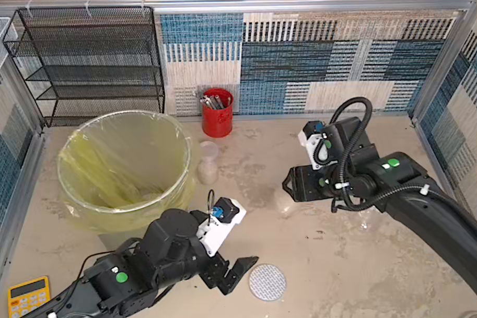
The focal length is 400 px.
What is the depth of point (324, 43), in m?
1.081
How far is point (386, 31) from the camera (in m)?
1.053
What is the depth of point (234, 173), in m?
1.102
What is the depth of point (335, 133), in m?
0.636
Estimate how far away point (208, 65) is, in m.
1.129
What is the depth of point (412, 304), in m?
0.874
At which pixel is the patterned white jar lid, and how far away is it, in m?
(267, 282), 0.893 m
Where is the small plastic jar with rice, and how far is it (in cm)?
(208, 168), 104.1 cm
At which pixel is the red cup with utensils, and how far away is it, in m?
(217, 103), 1.058 m
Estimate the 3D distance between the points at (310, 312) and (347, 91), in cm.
67.5
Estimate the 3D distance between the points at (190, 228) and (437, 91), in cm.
96.6
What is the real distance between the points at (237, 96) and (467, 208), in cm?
69.9
